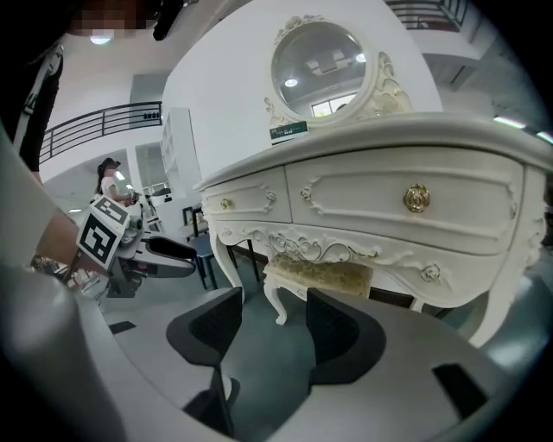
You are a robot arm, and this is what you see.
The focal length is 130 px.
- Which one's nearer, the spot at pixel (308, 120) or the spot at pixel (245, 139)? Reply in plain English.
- From the camera's viewpoint, the closer of the spot at pixel (308, 120) and the spot at pixel (245, 139) is the spot at pixel (308, 120).
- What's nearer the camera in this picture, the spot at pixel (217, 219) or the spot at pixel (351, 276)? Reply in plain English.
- Between the spot at pixel (217, 219) and the spot at pixel (351, 276), the one closer to the camera is the spot at pixel (351, 276).
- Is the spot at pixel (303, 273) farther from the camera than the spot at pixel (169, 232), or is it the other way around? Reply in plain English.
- Of the spot at pixel (303, 273) and the spot at pixel (169, 232), the one farther from the camera is the spot at pixel (169, 232).
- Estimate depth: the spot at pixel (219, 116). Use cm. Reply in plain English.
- The estimated depth of the spot at pixel (219, 116) from the camera is 84.1 centimeters.
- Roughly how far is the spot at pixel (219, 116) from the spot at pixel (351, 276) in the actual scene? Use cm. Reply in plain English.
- A straight line from the spot at pixel (219, 116) to the spot at pixel (351, 276) would be 133.1 centimeters long.
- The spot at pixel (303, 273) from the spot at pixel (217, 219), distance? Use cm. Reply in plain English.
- The distance separating the spot at pixel (303, 273) and the spot at pixel (217, 219) is roughly 35.1 centimeters.
